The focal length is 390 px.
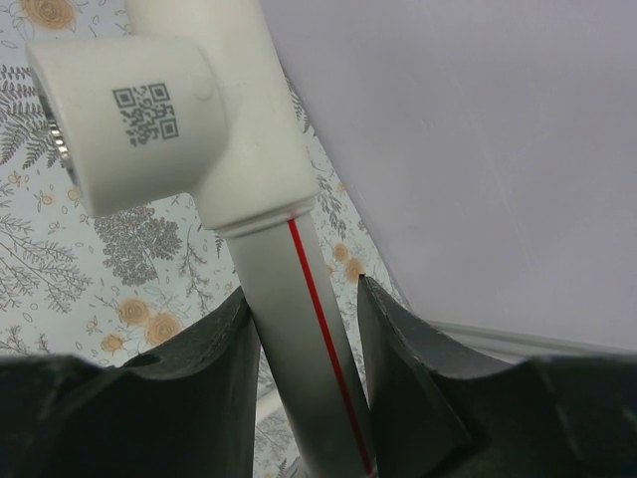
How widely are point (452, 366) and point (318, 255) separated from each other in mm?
54

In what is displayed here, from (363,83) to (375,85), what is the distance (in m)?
0.018

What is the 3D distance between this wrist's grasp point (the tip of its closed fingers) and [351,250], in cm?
49.0

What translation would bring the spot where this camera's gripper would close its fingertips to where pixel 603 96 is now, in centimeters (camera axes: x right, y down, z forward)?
(25.7, -14.6, 19.3)

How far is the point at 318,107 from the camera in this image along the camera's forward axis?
22.75 inches

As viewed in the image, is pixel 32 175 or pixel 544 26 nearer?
pixel 544 26

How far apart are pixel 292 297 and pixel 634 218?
42.8cm

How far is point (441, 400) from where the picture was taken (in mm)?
54

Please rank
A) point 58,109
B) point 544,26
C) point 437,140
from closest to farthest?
1. point 58,109
2. point 544,26
3. point 437,140

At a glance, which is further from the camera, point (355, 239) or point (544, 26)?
point (355, 239)

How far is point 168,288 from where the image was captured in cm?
46.4

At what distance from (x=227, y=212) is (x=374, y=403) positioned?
0.211ft

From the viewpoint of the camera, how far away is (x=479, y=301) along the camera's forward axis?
0.601 m

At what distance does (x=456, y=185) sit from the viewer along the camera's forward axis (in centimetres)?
50.4

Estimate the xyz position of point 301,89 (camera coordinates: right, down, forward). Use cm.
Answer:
(-2.4, -22.5, 57.8)

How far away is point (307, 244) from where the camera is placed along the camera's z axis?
10.8cm

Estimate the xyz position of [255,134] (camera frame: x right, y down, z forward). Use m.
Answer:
(-0.015, -0.025, 0.094)

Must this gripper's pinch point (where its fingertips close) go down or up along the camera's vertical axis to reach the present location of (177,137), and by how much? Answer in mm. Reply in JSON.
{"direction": "up", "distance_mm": 39}

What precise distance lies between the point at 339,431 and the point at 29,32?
1.608ft

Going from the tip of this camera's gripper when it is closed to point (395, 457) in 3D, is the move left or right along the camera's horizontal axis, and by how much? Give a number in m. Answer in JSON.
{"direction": "right", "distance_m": 0.019}

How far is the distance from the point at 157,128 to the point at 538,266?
1.719ft

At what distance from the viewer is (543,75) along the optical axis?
1.195 feet

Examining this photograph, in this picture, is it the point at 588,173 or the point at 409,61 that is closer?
the point at 588,173

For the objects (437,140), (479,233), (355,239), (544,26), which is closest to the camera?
(544,26)

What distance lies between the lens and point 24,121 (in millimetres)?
388

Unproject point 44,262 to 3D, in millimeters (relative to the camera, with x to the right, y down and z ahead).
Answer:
(-277, 22, 393)

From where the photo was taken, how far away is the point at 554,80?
360 millimetres
